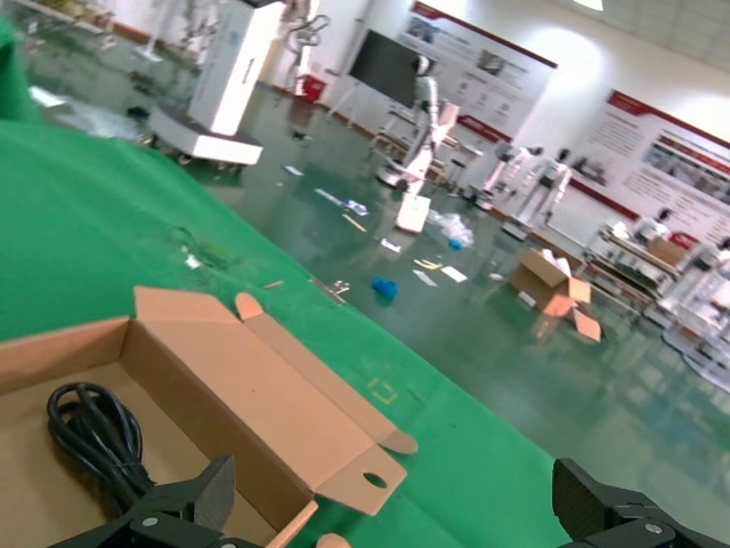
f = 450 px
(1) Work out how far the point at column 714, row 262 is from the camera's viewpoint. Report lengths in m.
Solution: 5.54 m
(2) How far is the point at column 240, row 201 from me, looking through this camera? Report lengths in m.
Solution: 3.00 m
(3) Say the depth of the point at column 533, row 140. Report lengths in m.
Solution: 6.54 m
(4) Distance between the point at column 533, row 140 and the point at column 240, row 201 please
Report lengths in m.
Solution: 5.06 m
